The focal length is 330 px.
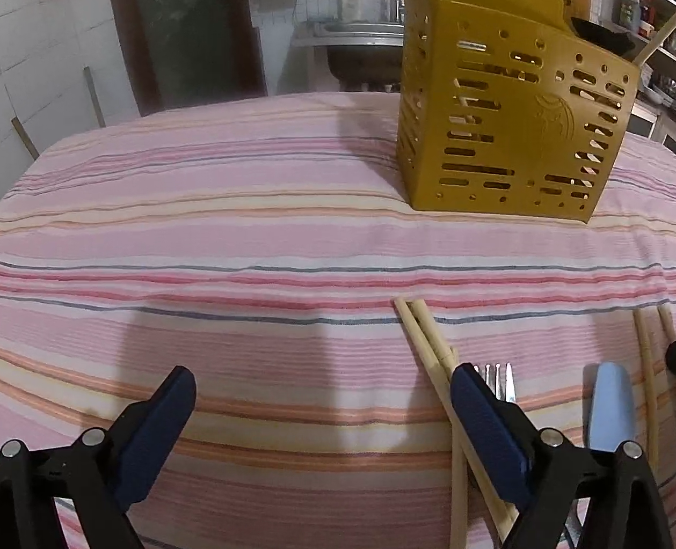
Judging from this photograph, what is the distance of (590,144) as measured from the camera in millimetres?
158

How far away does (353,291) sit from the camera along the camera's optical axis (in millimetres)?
158

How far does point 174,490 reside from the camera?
94 mm

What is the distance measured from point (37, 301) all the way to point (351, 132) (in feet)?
0.900

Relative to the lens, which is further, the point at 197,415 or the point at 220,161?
the point at 220,161

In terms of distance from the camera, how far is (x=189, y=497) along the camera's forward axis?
9.4 centimetres

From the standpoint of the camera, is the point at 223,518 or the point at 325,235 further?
the point at 325,235

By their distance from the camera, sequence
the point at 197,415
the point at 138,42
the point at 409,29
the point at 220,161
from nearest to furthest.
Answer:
the point at 197,415
the point at 409,29
the point at 220,161
the point at 138,42

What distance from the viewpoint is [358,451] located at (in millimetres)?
110

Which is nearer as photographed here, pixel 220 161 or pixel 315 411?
pixel 315 411

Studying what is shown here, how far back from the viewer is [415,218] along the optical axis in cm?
19.4

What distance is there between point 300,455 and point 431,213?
0.155 meters

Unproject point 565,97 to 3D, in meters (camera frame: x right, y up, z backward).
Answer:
(0.132, 0.102, -0.138)

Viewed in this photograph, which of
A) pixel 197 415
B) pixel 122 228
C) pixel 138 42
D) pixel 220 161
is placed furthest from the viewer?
pixel 138 42

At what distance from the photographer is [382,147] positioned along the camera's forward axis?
250 mm

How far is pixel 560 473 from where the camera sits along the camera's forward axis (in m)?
0.052

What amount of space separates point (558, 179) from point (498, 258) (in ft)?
0.263

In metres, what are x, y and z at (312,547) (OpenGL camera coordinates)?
(-0.007, -0.093, -0.085)

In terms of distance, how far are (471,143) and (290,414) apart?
166 mm

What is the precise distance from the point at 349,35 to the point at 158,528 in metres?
0.995

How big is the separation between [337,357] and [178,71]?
5.297 ft

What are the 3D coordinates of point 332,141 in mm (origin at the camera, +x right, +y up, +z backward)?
(-4, 108, -255)

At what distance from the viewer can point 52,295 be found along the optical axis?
0.495 ft
